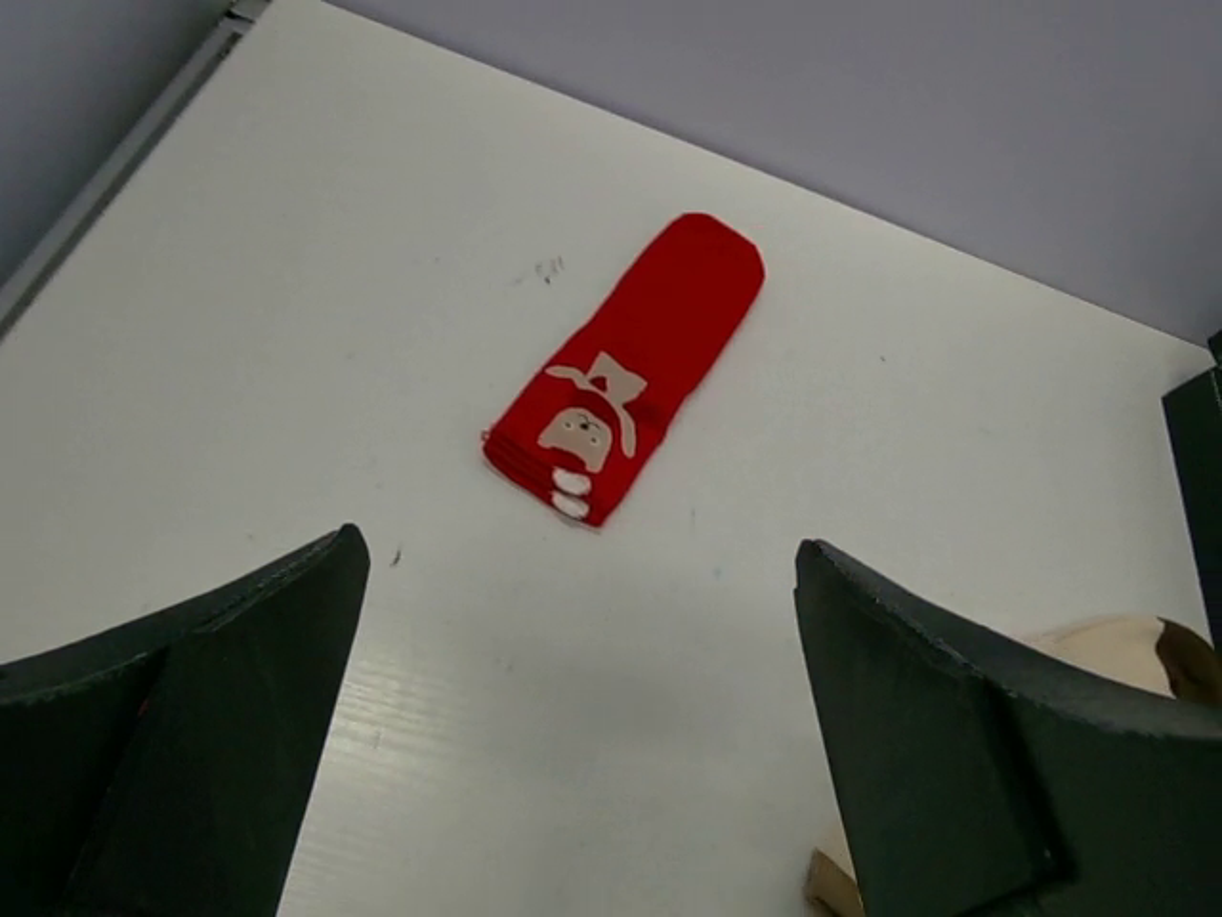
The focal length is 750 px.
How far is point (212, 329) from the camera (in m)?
0.410
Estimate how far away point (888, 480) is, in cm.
48.7
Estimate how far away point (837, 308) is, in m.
0.546
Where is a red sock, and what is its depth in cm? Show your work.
Pixel: (583, 428)
Edges: (585, 325), (682, 403)
Apparent span = √((682 − 585)² + (403 − 325)²) = 124 px
True span ≈ 7.7 cm
Depth = focal length × true span ÷ apparent span = 750 × 7.7 ÷ 124 = 46.6 cm
